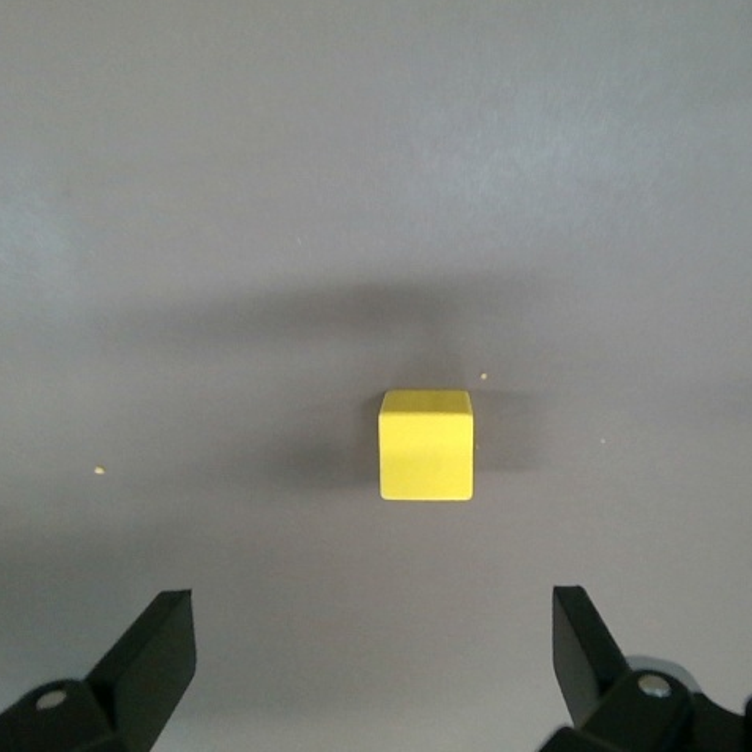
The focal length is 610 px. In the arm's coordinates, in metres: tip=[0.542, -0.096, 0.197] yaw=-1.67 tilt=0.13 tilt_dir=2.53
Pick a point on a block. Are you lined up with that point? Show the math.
Block: pixel (426, 445)
Where the gripper would land: (408, 421)
Offset right in the picture ≈ 0.009 m
Offset up in the picture ≈ -0.013 m
Picture right, in the arm's axes = (cos(yaw), sin(yaw)) = (cos(-1.67), sin(-1.67)) = (-0.099, -0.995)
Picture up, in the arm's axes = (-sin(yaw), cos(yaw)) = (0.995, -0.099)
Move = offset right * picture right + offset up * picture up = 0.009 * (-0.099, -0.995) + (-0.013) * (0.995, -0.099) = (-0.014, -0.008) m
Target = tip + move = (0.542, -0.096) + (-0.014, -0.008) = (0.528, -0.104) m
Length of the move = sqrt((-0.014)^2 + (-0.008)^2) = 0.016 m
Lined up (within 0.02 m)? 0.016 < 0.02, so yes
